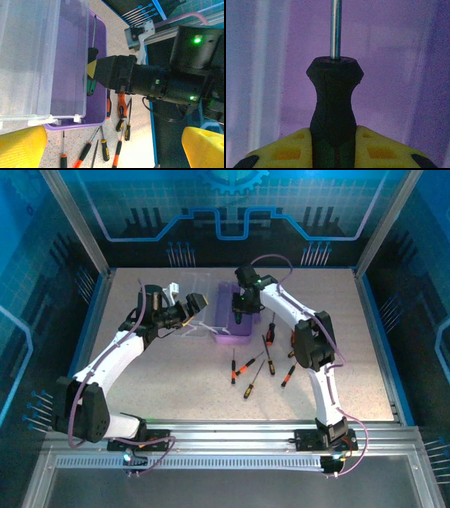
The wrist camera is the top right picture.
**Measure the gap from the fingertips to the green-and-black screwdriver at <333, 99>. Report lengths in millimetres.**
About 28 mm.

